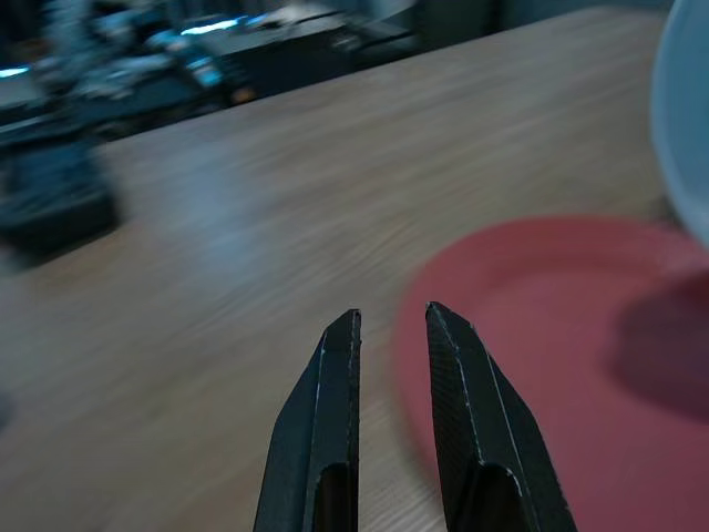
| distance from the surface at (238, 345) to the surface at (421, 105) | 36.8 cm. |
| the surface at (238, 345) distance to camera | 25.8 cm. |
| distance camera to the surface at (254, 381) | 23.8 cm. |
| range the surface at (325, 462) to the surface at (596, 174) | 38.4 cm. |
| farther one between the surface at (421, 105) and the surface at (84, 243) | The surface at (421, 105). |
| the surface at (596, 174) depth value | 37.7 cm. |
